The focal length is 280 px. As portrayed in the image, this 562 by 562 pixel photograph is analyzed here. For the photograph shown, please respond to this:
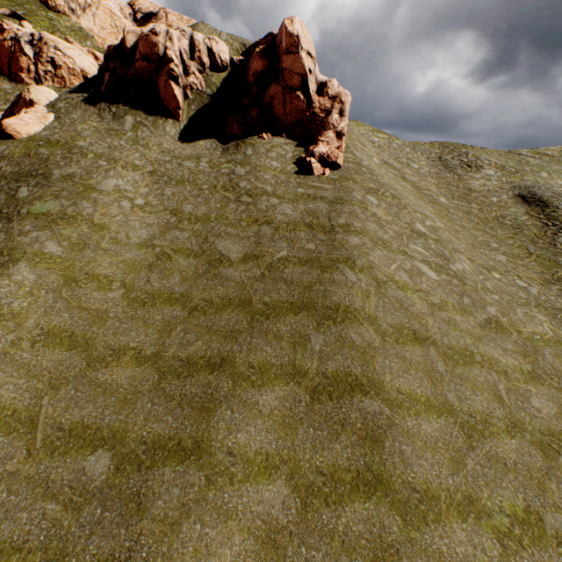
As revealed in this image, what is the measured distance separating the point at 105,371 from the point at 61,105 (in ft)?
79.5

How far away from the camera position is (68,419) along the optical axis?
32.7 feet

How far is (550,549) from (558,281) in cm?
1843

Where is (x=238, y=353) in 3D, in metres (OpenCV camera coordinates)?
(-1.78, 3.03, 11.75)

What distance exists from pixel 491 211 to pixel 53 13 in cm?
7593

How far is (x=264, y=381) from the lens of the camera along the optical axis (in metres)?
11.0

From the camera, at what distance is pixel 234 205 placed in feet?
61.6

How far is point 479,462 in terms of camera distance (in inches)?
395

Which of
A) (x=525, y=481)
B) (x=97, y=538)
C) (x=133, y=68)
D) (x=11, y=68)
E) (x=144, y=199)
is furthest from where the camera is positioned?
(x=11, y=68)

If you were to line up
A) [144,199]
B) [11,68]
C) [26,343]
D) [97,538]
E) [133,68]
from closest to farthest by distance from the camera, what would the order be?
1. [97,538]
2. [26,343]
3. [144,199]
4. [133,68]
5. [11,68]

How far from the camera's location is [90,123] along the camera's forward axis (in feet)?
71.5

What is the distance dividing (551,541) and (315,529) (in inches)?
293

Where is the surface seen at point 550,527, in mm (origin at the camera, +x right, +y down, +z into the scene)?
(8575, 7848, 8953)

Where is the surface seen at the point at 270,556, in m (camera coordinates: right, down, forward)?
(-0.28, 7.61, 7.77)

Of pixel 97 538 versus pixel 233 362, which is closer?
pixel 97 538

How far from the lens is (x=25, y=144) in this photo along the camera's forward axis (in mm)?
19594

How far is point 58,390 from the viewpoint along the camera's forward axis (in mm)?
10586

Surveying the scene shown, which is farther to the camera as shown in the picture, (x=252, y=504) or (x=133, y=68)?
(x=133, y=68)

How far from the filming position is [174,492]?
27.8ft

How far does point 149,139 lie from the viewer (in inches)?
877

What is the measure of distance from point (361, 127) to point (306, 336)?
4031cm

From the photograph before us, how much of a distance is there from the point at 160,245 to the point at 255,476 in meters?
12.7

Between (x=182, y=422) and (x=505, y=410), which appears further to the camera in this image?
(x=505, y=410)
